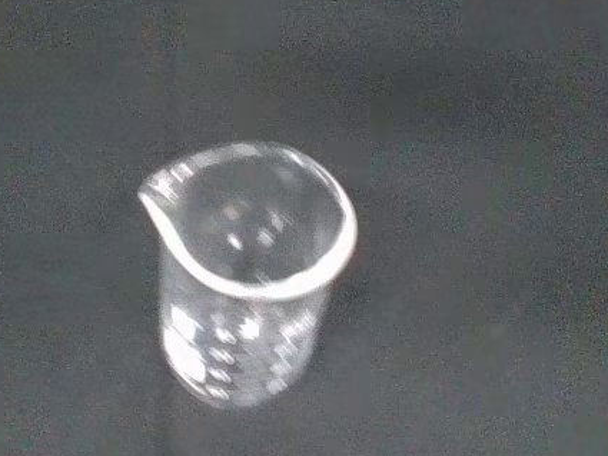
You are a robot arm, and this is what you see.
camera-to-point at x=504, y=76 distance:
40.9 centimeters.
larger camera distance the point at x=587, y=143 or the point at x=65, y=180:
The point at x=587, y=143.
measured distance the point at x=398, y=352 to the point at x=409, y=282:
3.1 centimeters.
range to the point at x=398, y=352:
31.3 centimeters.
the point at x=409, y=282 camera depth:
33.2 centimeters.
Euclidean the point at x=504, y=76–the point at x=65, y=180:
20.6 centimeters.
real distance the point at x=76, y=419 to the point at x=185, y=226:
7.9 centimeters.
